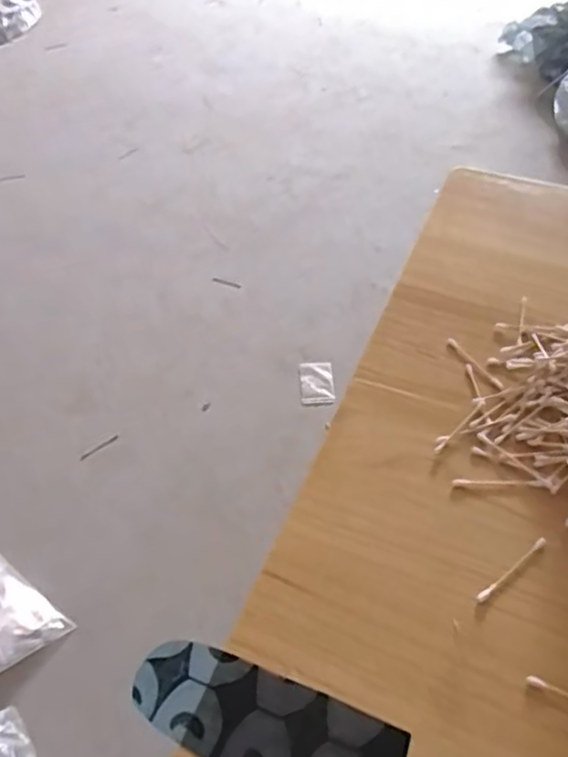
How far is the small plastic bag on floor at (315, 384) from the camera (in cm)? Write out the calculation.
Edge pixels: (317, 362), (317, 406)
Physical size ≈ 8.6 cm
Size in pixels = 406 - 362 = 44 px
Focal length ≈ 640 px
Depth = focal length × physical size / size in pixels = 640 × 8.6 / 44 = 125.1 cm
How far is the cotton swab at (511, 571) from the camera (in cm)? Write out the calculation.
Edge pixels: (476, 603), (546, 540)
Physical size ≈ 6.8 cm
Size in pixels = √((546 - 476)² + (603 - 540)²) = 94 px
Depth = focal length × physical size / size in pixels = 640 × 6.8 / 94 = 46.3 cm
